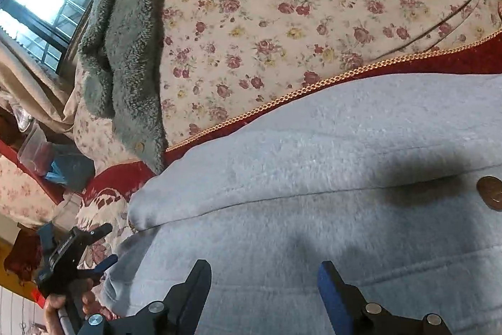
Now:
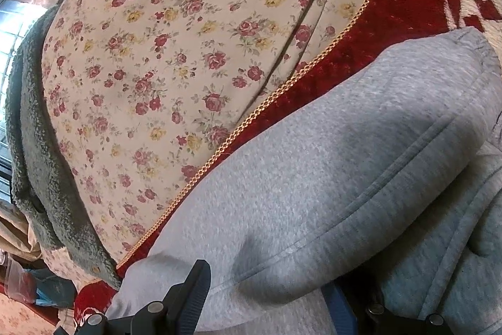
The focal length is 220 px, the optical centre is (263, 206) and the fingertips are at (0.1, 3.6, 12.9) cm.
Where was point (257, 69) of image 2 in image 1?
[405, 32]
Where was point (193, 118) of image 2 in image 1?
[338, 37]
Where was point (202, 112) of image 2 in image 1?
[348, 37]
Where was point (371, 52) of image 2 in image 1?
[486, 68]
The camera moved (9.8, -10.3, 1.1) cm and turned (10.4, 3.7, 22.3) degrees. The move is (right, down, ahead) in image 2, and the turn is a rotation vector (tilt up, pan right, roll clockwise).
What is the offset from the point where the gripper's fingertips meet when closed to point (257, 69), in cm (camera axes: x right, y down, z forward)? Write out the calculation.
Same point in image 1: (405, 32)
Lens distortion: too large to triangulate
Depth ≈ 24.3 cm
Right of the camera ≈ -0.7 cm
Down from the camera ≈ -17.7 cm
From the fingertips = (right, down, depth) - fingertips = (-0.7, -17.7, 24.3) - (0.1, 3.6, 12.9) = (-0.8, -21.3, 11.4) cm
Is that point where the fingertips would close? no
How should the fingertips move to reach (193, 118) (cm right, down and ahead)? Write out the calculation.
Same point in image 1: (338, 37)
Lens distortion: too large to triangulate
Depth ≈ 28.1 cm
Right of the camera ≈ -9.8 cm
Down from the camera ≈ -12.5 cm
From the fingertips = (right, down, depth) - fingertips = (-9.8, -12.5, 28.1) - (0.1, 3.6, 12.9) = (-9.9, -16.1, 15.2) cm
Is that point where the fingertips would close? no
